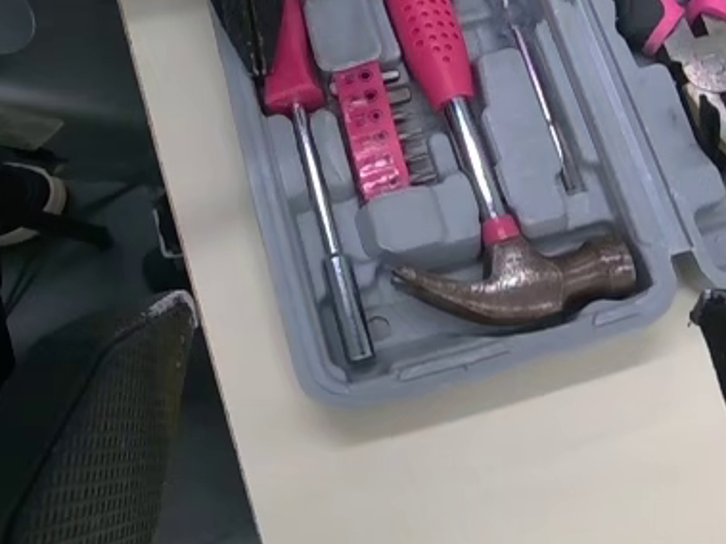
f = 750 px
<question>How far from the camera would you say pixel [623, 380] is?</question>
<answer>From where the picture was taken, pixel [623, 380] is about 0.235m away.</answer>
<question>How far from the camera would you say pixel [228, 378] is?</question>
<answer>From where the picture was taken, pixel [228, 378] is about 0.242m away.</answer>
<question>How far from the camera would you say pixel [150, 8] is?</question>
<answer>From where the picture was taken, pixel [150, 8] is about 0.281m away.</answer>
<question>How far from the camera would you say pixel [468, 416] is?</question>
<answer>From where the picture was taken, pixel [468, 416] is about 0.235m away.</answer>
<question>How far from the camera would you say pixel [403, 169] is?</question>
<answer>From where the picture was taken, pixel [403, 169] is about 0.245m away.</answer>
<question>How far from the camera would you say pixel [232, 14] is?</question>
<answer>From where the picture was taken, pixel [232, 14] is about 0.238m away.</answer>
